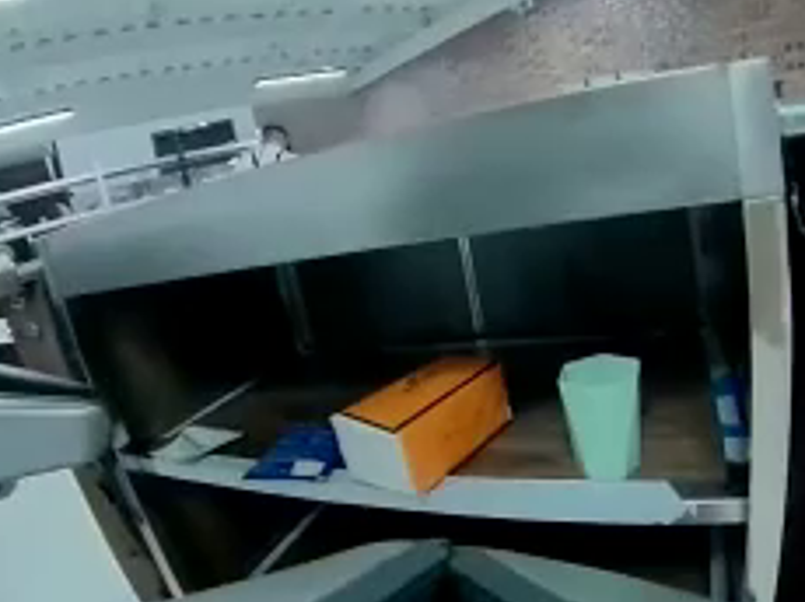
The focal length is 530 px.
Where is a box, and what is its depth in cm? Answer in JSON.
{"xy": [407, 435], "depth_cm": 43.5}
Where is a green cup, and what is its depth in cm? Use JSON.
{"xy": [600, 390], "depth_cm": 40.3}
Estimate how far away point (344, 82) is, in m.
5.983
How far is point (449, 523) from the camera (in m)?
0.858
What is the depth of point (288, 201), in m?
0.382
